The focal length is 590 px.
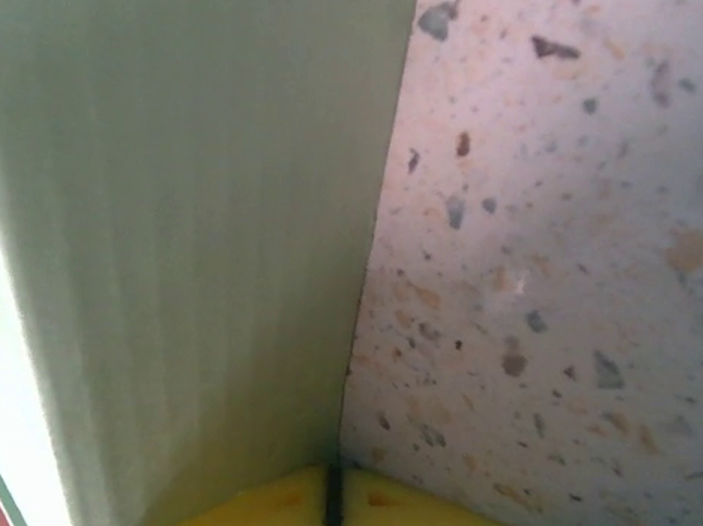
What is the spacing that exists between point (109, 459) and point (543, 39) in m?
0.05

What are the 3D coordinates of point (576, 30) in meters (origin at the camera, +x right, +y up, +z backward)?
(0.018, 0.018, -0.047)

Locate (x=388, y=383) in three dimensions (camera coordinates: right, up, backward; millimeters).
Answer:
(5, -16, -77)

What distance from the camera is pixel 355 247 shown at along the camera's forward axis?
0.07 meters

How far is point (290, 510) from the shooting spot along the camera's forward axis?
0.242ft

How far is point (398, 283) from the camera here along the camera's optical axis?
70mm

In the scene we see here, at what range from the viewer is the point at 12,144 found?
0.04 m

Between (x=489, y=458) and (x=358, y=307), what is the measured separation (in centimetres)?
2.4

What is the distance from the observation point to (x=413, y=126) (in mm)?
61

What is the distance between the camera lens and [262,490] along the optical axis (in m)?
0.08

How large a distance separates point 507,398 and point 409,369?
14mm

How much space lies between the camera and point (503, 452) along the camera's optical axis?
0.07 m

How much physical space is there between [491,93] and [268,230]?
2.4cm

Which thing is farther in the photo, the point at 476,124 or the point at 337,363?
the point at 337,363

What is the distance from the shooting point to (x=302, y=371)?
0.07 m

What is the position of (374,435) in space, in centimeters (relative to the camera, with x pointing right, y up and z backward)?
(0.3, -2.5, -8.3)

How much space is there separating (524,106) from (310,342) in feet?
0.12

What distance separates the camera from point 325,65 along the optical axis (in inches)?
2.02

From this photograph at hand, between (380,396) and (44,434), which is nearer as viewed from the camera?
(44,434)

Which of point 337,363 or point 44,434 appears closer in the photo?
point 44,434

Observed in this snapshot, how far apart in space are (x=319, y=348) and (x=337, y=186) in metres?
0.02
